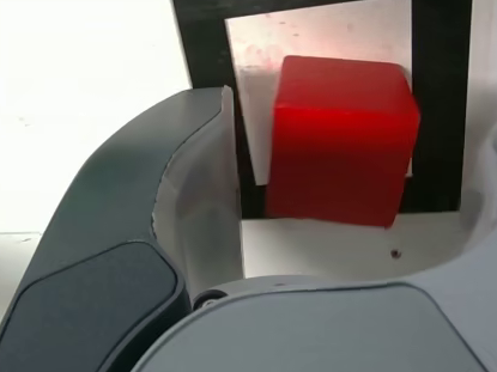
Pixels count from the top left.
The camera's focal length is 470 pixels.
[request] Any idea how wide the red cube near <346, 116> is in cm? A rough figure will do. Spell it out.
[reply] four centimetres
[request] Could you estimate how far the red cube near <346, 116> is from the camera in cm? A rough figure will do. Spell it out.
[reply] thirteen centimetres
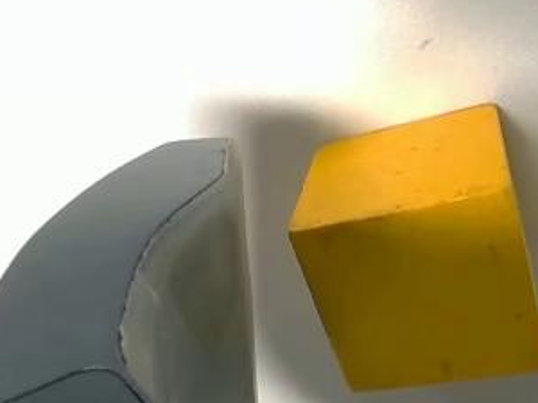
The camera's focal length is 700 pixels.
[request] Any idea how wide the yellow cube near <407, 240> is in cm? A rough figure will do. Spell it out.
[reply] four centimetres
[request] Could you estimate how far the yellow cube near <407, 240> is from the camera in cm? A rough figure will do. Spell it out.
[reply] twelve centimetres
